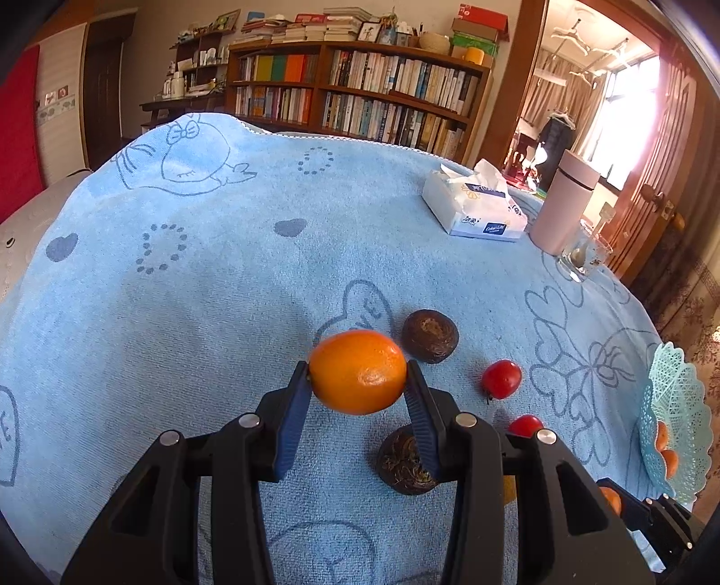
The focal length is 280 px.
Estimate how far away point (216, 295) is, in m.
0.184
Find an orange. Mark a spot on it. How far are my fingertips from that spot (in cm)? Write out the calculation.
Where the fingertips would meet: at (356, 369), depth ≈ 13.1 cm
Orange: at (358, 370), depth ≈ 10.3 cm
Forward = object depth − fingertip depth = 10.3 − 13.1 = -2.8 cm
Right of the fingertips ≈ 0.1 cm
Down from the fingertips ≈ -0.7 cm
Straight-line distance = √(forward² + right² + down²) = √((-2.8)² + 0.1² + (-0.7)²) = 2.9 cm
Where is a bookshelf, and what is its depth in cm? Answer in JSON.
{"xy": [273, 98], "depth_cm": 131.6}
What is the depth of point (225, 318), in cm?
17.4
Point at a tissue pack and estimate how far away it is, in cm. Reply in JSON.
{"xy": [473, 206], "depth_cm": 28.7}
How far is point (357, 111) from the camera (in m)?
1.177
